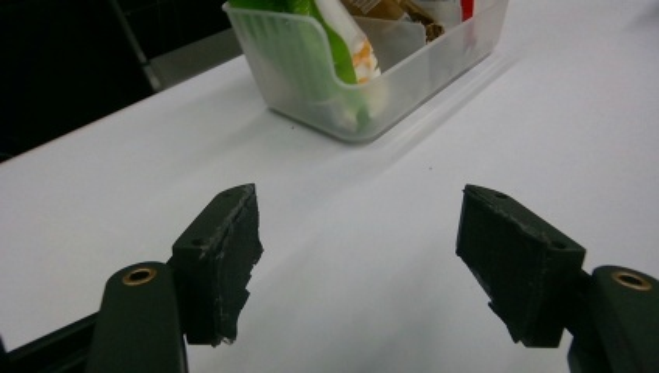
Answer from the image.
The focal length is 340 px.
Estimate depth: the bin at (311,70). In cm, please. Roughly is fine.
about 22 cm
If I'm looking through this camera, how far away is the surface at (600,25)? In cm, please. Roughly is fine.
about 35 cm
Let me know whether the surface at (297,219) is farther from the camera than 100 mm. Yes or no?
yes
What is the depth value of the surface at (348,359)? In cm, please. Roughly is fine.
about 15 cm
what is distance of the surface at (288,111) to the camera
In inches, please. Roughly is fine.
about 11 in
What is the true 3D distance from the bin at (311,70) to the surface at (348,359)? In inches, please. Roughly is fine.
about 7 in
